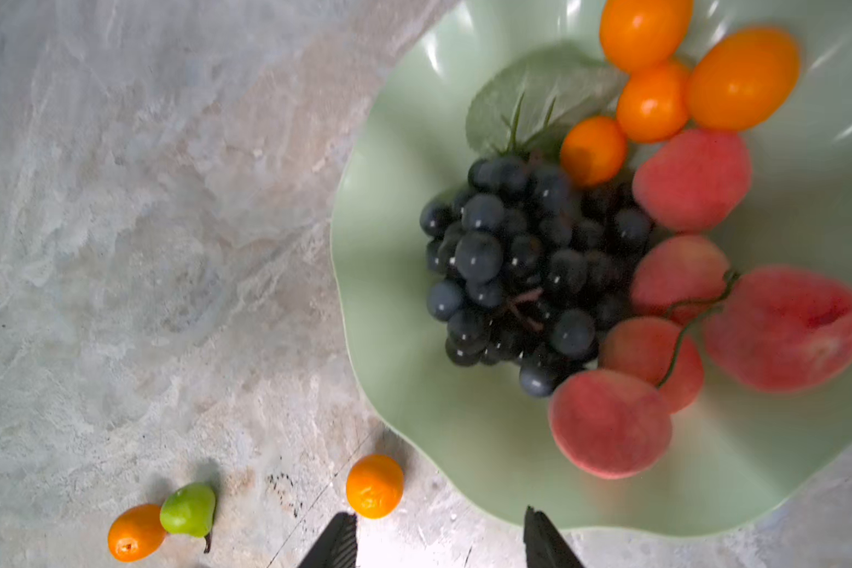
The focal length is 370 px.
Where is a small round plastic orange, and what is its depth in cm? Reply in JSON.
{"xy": [595, 143], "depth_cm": 17.8}
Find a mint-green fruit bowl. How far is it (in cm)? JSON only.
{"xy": [843, 211], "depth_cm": 13.4}
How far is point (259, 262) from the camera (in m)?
0.264
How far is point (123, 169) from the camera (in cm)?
30.8
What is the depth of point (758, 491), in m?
0.129
